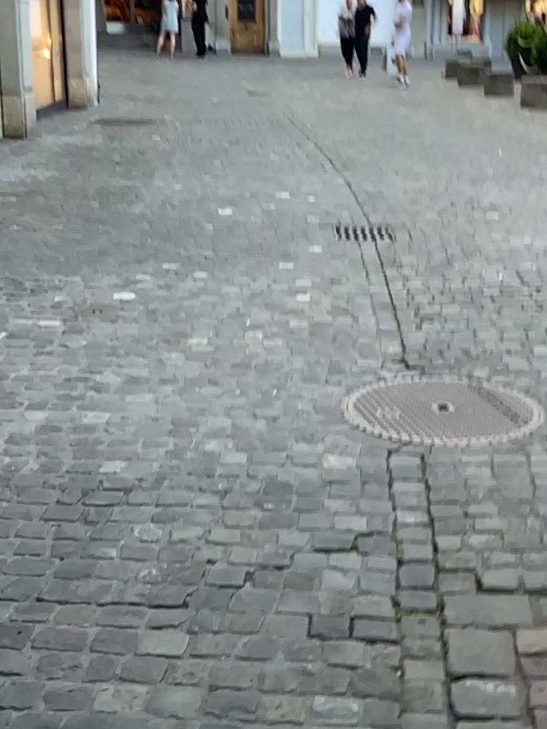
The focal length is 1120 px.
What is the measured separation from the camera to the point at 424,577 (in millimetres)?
2778

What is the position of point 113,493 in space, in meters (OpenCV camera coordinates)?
(-0.45, 0.36, 3.23)

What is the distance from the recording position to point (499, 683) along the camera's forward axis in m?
2.33

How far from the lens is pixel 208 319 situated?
500cm

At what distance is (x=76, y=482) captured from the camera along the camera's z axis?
330cm

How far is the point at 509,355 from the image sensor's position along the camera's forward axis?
4503mm

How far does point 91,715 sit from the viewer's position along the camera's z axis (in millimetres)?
2232

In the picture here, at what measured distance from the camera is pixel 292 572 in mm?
2811

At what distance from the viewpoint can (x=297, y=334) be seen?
4821mm

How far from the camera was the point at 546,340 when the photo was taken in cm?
469

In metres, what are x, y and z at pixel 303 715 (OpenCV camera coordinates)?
(0.06, 0.68, 2.24)

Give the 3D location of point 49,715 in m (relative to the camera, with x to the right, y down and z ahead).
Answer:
(-0.42, 0.66, 2.23)
